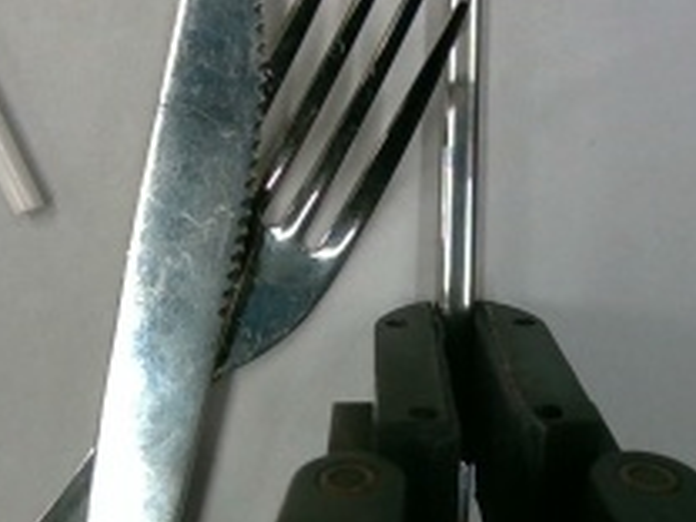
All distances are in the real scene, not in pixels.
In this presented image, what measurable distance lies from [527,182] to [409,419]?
0.047 m

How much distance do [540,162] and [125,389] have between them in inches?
2.66

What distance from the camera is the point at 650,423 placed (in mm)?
106

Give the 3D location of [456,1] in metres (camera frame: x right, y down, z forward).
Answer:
(0.015, -0.036, 0.102)

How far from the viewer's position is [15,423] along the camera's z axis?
116mm

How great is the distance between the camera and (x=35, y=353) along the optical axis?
11.4cm

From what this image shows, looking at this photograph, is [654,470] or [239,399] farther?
[239,399]

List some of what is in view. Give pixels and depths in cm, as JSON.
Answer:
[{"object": "metal rod", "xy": [456, 112], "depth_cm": 10.4}]

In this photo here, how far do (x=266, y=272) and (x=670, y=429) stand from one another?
0.066 m

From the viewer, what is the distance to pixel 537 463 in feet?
0.223

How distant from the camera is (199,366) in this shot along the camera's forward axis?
0.104 m

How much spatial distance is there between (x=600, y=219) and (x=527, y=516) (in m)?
0.050

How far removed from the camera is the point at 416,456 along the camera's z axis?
2.78 inches

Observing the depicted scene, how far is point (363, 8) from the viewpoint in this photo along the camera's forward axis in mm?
101

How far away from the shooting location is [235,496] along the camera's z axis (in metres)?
0.114

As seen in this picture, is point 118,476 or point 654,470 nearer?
point 654,470

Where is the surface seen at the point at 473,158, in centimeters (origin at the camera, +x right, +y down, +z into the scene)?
(1.8, -1.4, 10.4)
